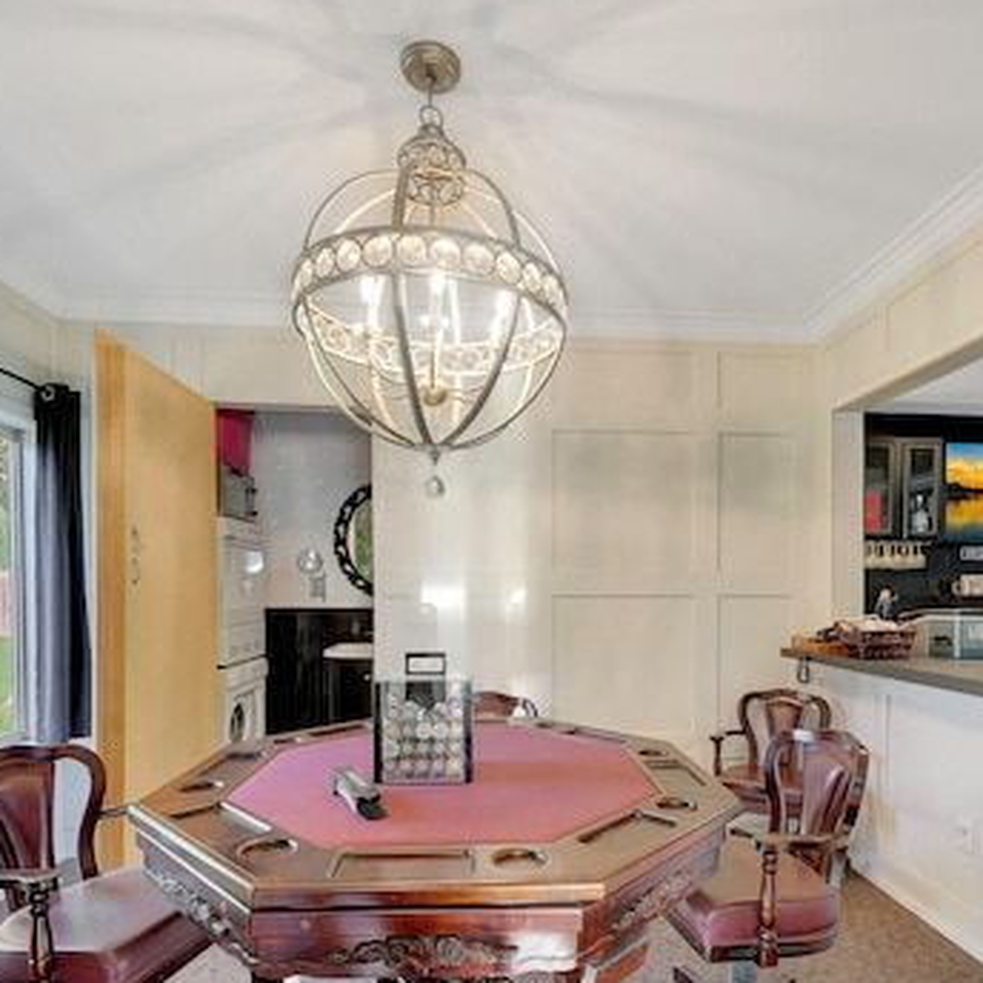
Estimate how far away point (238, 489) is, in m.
4.328
